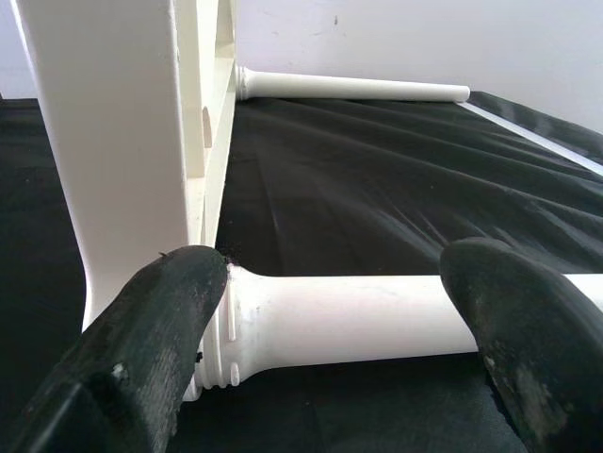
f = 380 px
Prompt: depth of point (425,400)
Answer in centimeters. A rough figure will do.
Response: Roughly 18 centimeters from the viewpoint.

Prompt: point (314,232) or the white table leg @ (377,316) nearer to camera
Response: Closer: the white table leg @ (377,316)

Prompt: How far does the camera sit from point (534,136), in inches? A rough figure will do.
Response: 29 inches, roughly.

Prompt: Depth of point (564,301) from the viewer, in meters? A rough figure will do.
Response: It's roughly 0.06 meters from the lens.

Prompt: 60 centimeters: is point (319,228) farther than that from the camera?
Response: No.

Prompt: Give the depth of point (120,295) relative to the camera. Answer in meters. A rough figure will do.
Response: Maybe 0.07 meters.

